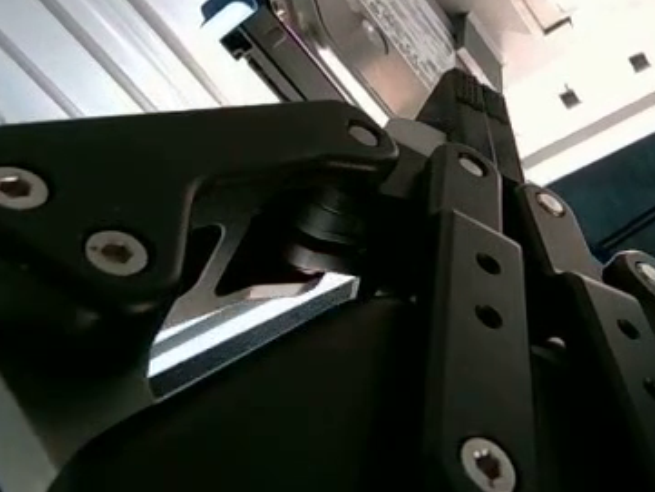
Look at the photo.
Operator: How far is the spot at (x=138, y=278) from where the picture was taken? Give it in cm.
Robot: 7.4
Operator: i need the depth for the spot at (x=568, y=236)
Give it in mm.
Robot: 116
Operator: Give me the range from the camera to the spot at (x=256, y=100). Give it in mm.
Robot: 394
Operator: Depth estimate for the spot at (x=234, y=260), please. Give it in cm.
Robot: 10.9
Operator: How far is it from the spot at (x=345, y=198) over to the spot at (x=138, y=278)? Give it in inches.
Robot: 1.7
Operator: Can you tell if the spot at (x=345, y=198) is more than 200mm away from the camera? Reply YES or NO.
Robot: NO.
